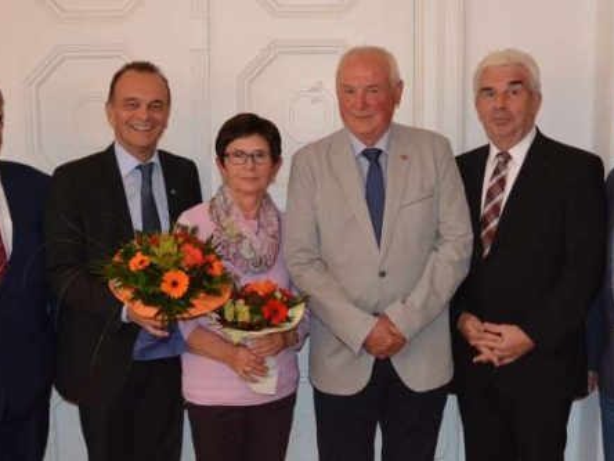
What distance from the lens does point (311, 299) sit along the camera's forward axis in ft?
7.52

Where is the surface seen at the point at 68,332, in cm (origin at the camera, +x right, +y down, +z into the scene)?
(-85, 36, 244)

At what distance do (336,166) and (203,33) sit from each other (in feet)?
4.07

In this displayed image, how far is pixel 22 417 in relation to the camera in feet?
7.90

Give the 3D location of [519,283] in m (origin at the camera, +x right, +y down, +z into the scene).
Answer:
(0.71, 0.18, 2.28)

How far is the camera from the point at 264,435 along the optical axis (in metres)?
2.28

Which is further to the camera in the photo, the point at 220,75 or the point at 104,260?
the point at 220,75

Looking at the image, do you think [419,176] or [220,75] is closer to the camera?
[419,176]

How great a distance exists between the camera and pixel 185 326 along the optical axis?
2.31 metres

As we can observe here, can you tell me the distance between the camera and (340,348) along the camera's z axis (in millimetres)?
2327

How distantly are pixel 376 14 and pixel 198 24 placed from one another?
2.75 ft

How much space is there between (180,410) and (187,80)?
155cm

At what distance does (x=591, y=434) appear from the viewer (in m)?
3.05

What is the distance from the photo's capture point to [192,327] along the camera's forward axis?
230cm

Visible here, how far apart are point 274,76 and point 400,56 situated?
60 centimetres

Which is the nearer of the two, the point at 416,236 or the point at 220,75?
the point at 416,236

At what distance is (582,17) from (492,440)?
77.7 inches

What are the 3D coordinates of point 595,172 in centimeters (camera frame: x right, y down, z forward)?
(99, -20, 231)

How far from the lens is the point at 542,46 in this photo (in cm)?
314

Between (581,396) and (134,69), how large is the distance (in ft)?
6.50

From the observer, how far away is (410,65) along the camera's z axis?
3204mm
